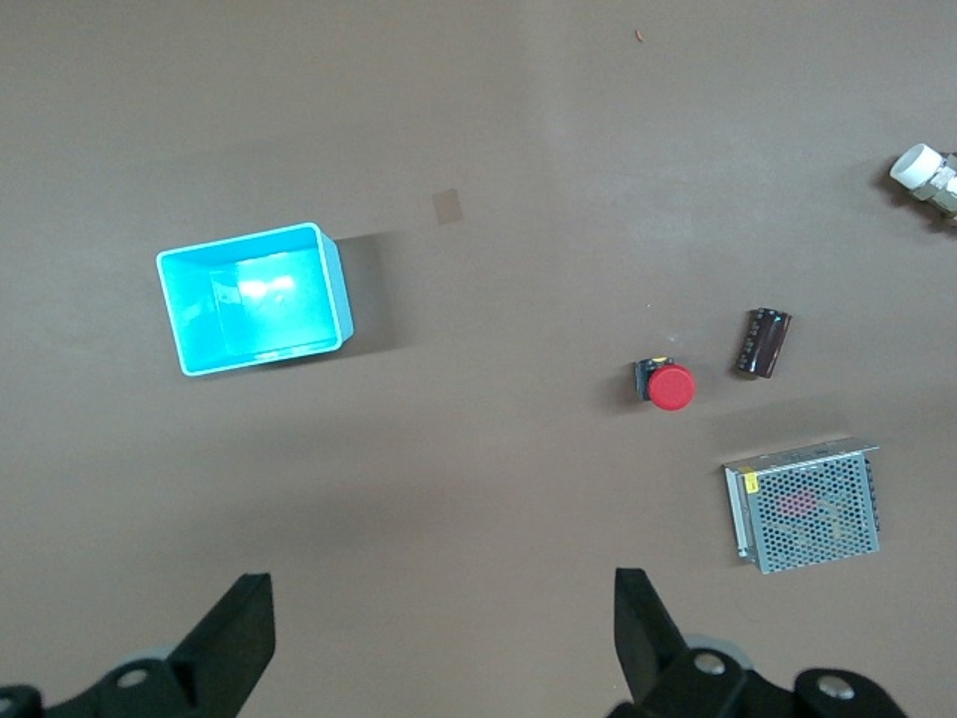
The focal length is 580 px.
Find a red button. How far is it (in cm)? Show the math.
Position in the image: (673, 382)
Endpoints: (649, 388), (694, 388)
Size in the image = 694 - 649 = 45 px
Physical size ≈ 3.7 cm
Depth = focal length * physical size / size in the image = 580 * 3.7 / 45 = 47.7 cm
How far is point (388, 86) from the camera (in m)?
0.53
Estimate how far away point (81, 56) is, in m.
0.54
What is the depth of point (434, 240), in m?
0.55
